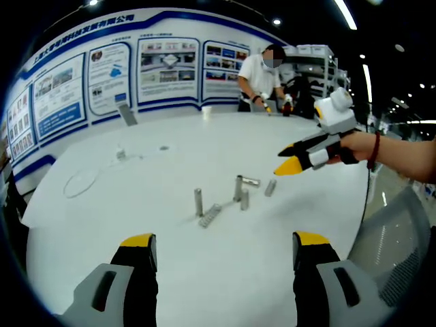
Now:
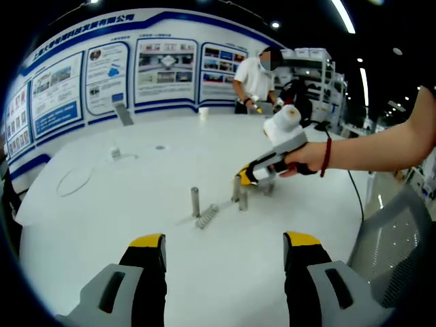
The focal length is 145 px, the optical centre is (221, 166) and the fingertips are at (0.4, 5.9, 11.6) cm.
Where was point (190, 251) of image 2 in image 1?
[193, 249]
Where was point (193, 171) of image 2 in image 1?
[197, 171]
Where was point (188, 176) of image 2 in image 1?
[191, 177]
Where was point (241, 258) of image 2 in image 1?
[242, 256]
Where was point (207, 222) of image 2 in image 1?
[209, 221]
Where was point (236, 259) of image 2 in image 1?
[238, 257]
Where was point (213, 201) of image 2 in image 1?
[216, 201]
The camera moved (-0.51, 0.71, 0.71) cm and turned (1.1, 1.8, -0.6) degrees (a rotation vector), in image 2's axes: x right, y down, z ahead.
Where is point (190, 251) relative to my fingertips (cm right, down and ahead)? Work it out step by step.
In image 1: (193, 249)
Lens distortion: too large to triangulate
Depth by eye ≈ 17.8 cm
Right of the camera ≈ -4.5 cm
Down from the camera ≈ 12.1 cm
Offset = (right, down, depth) - fingertips = (-4.5, 12.1, 17.8) - (0.4, 5.9, 11.6) = (-4.9, 6.2, 6.2) cm
Between the fingers? no
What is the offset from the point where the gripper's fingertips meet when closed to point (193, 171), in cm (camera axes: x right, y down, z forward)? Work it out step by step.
In image 1: (197, 171)
Lens distortion: small
With the camera's turn undone = (197, 171) rotated by (-1.1, -1.8, 0.6) degrees = (192, 174)
Parallax in y = 174 - 171 = 3 px, too small to triangulate
Depth by eye ≈ 37.0 cm
Right of the camera ≈ -7.3 cm
Down from the camera ≈ 1.1 cm
Offset = (right, down, depth) - fingertips = (-7.3, 1.1, 37.0) - (0.4, 5.9, 11.6) = (-7.7, -4.8, 25.4) cm
Between the fingers? no
